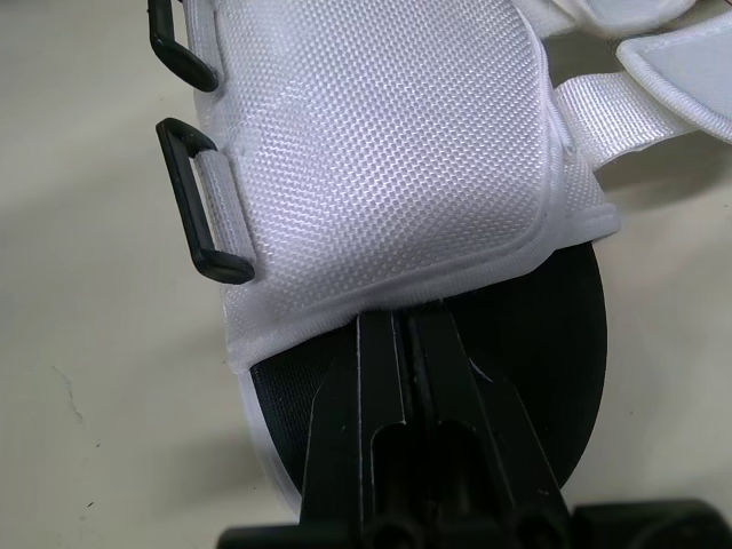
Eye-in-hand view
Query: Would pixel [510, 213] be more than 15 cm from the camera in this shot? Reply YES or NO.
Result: NO
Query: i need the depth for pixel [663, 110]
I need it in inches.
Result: That's 4 in.
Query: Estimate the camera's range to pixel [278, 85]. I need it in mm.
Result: Roughly 98 mm from the viewpoint.
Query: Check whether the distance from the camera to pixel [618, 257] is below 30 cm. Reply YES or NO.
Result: YES
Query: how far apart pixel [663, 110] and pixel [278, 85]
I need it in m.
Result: roughly 0.10 m
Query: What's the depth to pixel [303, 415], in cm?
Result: Around 9 cm.
